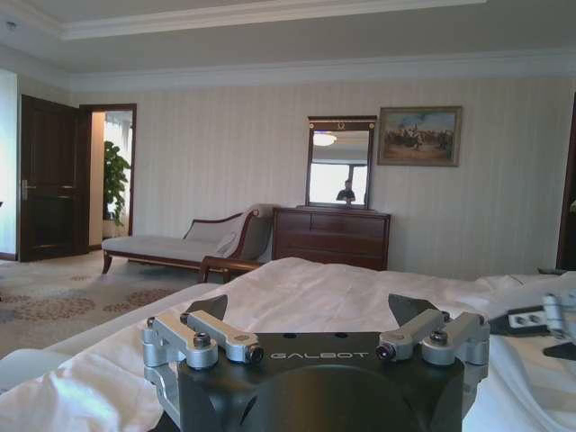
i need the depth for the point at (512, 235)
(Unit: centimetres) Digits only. 331.8
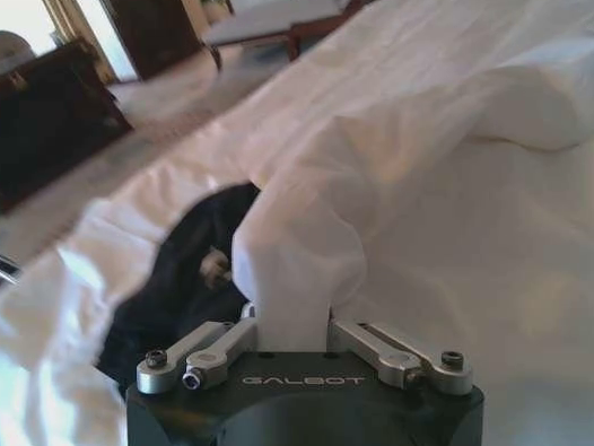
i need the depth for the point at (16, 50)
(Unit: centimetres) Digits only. 317.8
